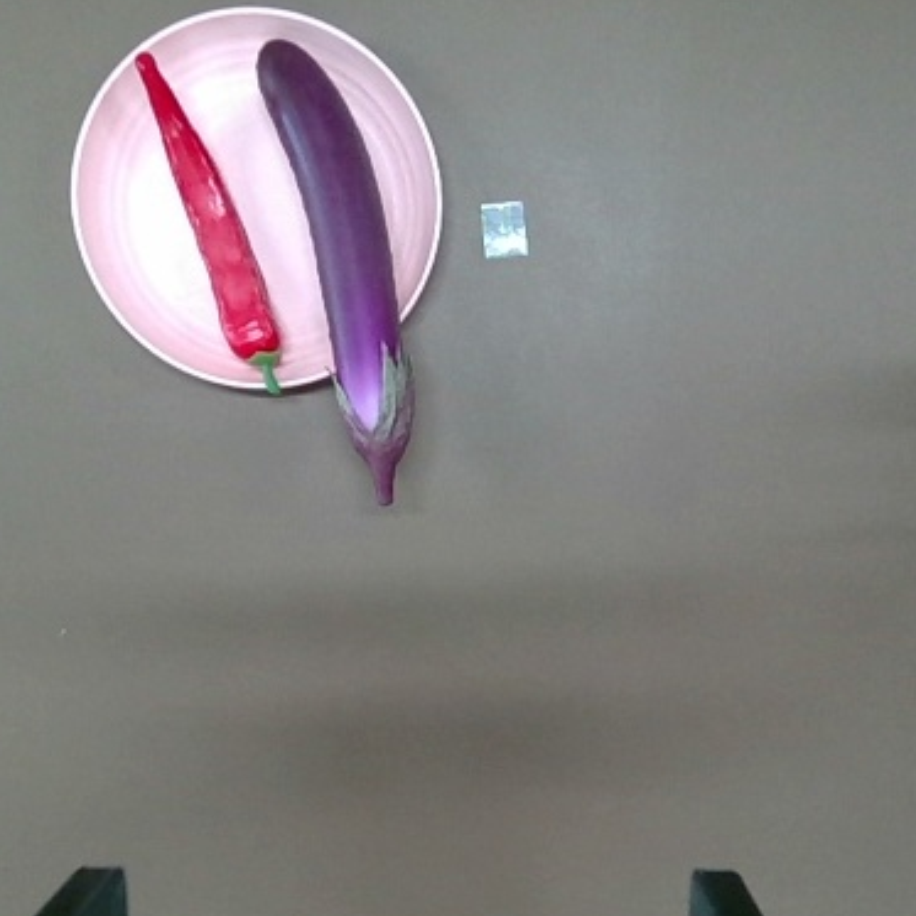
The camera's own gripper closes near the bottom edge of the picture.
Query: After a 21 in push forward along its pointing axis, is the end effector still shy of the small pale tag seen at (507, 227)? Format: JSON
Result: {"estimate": false}
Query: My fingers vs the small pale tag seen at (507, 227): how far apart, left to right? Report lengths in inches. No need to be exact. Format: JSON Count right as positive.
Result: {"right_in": 1}
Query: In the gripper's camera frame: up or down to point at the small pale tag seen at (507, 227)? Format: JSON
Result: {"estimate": "up"}
